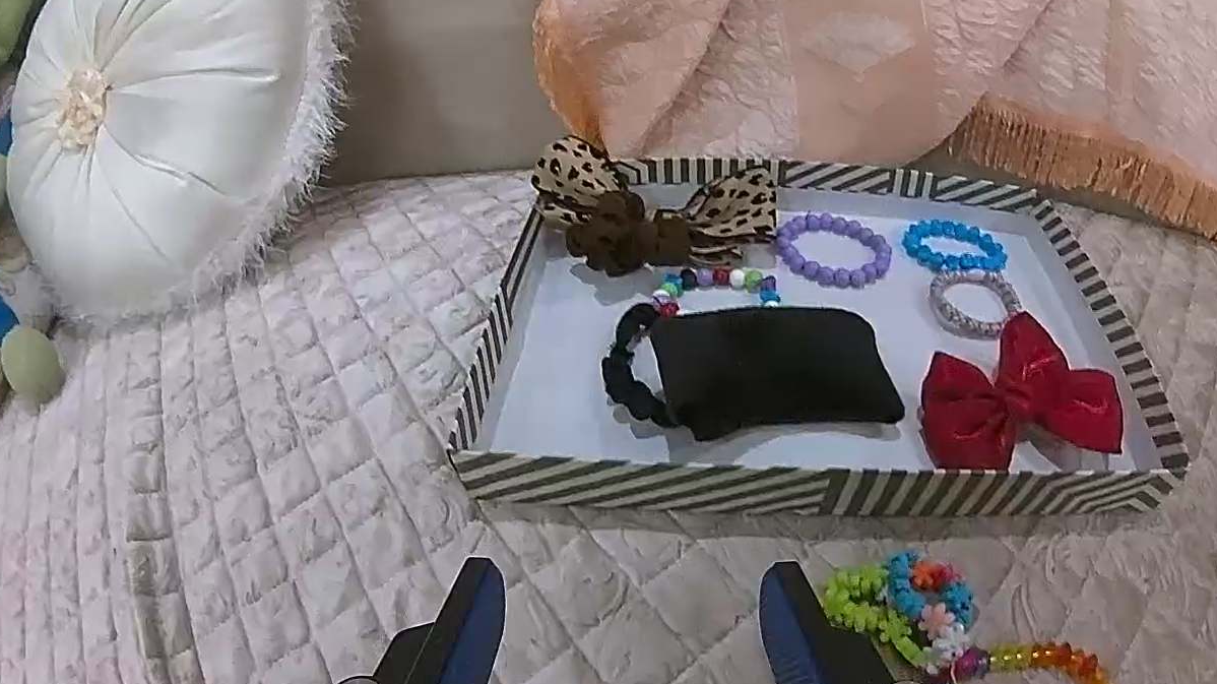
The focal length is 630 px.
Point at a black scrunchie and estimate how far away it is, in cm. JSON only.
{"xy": [620, 363], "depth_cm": 28.9}
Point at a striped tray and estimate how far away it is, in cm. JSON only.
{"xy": [801, 489], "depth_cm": 22.8}
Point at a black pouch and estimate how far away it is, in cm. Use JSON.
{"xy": [775, 367], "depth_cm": 25.2}
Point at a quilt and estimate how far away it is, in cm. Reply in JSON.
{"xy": [232, 477], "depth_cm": 28.6}
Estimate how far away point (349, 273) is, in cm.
38.9
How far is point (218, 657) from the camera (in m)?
0.22
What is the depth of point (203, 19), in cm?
28.5
